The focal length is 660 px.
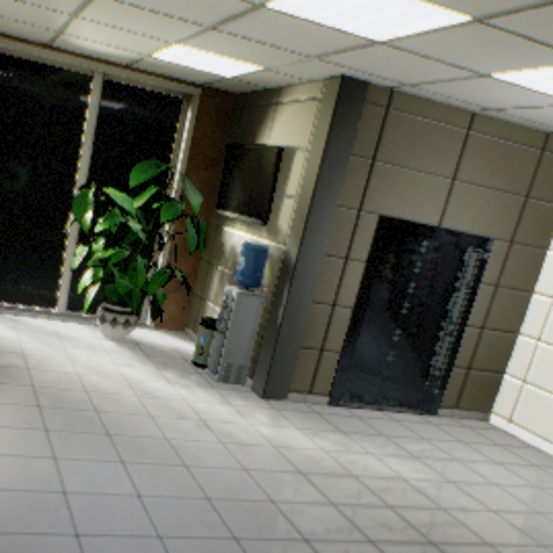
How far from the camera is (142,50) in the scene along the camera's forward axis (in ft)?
23.8

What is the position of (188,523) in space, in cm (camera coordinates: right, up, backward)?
(-56, -155, -394)

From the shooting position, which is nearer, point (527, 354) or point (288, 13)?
point (288, 13)

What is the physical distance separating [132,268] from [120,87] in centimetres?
241

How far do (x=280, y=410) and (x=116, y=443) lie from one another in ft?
7.64

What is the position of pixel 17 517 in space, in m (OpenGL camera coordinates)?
(-1.49, -1.38, -3.45)

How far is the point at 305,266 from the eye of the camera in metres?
6.95

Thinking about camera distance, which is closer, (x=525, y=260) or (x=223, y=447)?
(x=223, y=447)

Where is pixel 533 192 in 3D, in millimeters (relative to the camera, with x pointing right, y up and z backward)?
(2711, 848, -8055)

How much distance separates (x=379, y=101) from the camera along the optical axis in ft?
22.9

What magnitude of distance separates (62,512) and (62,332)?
14.6 feet

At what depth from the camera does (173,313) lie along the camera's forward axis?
932cm

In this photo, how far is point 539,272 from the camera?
8.35 m

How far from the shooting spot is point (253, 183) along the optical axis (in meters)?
7.90

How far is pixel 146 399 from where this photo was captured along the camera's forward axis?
19.9 ft

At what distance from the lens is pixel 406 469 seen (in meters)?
5.99

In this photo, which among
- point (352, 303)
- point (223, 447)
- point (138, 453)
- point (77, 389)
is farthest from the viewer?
point (352, 303)

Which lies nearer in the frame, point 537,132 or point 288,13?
point 288,13

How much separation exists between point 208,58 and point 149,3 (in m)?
1.80

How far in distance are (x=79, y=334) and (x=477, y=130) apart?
16.3ft

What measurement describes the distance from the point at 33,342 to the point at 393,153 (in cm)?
431

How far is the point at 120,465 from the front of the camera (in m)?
4.49

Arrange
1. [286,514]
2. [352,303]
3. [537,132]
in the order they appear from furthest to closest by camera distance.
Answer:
[537,132] → [352,303] → [286,514]
